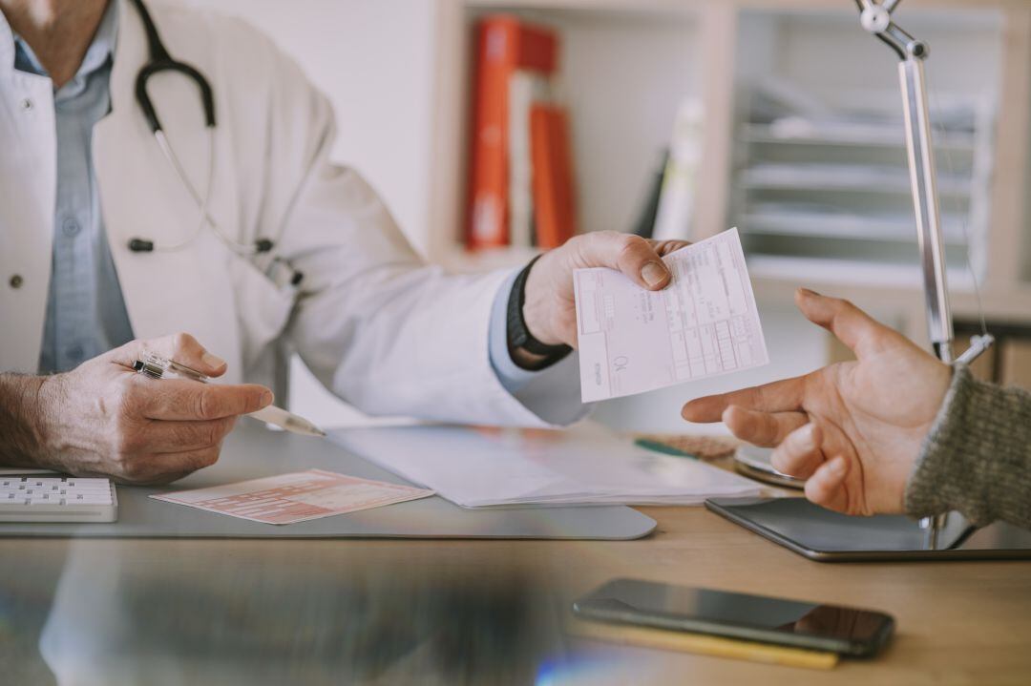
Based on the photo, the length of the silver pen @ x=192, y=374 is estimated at 12.5 centimeters.
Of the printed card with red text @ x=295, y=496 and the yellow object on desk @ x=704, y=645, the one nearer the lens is the yellow object on desk.
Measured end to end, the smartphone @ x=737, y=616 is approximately 15.6 centimeters.
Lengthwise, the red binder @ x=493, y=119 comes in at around 29.1 centimeters.
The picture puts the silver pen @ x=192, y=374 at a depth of 102.1 centimeters.
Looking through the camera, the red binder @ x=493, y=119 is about 203.5 centimeters away.
